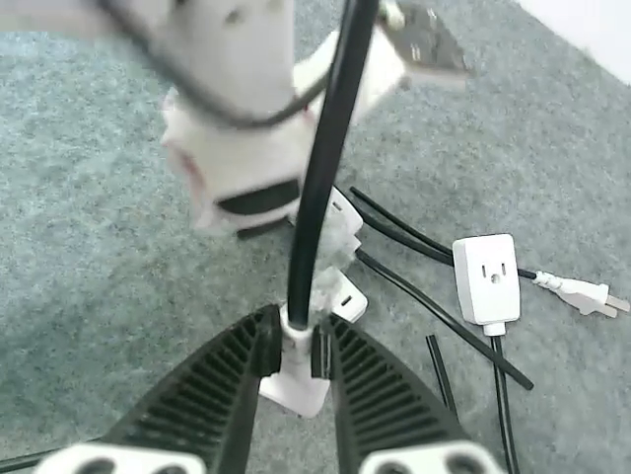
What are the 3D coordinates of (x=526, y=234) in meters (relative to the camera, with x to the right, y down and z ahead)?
(0.134, -0.002, 0.295)

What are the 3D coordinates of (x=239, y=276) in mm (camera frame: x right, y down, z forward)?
(-48, 22, 250)

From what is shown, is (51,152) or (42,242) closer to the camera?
(42,242)

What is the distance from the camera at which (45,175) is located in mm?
256

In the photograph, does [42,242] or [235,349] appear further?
[42,242]

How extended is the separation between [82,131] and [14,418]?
0.162m

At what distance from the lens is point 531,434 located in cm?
24.2

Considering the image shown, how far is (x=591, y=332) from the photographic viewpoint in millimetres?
274

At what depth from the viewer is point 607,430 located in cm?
25.1

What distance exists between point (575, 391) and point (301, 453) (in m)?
0.161

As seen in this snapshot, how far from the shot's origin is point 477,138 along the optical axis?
0.321m

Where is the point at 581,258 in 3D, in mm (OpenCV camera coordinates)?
(169, 14, 295)

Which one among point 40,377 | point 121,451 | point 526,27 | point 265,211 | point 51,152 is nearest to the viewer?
point 121,451

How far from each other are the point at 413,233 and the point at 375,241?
0.086ft

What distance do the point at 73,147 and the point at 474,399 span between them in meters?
0.272

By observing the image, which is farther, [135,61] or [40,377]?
[135,61]

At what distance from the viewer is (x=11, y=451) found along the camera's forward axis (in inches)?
7.90

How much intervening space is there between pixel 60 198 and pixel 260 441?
0.564 ft

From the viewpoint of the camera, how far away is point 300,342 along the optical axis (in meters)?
0.127

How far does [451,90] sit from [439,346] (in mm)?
193

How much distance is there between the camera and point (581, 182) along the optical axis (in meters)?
0.321

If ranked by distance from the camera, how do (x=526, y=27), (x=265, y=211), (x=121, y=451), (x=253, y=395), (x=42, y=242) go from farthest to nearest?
(x=526, y=27)
(x=42, y=242)
(x=265, y=211)
(x=253, y=395)
(x=121, y=451)

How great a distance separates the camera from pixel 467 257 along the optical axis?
0.835 feet
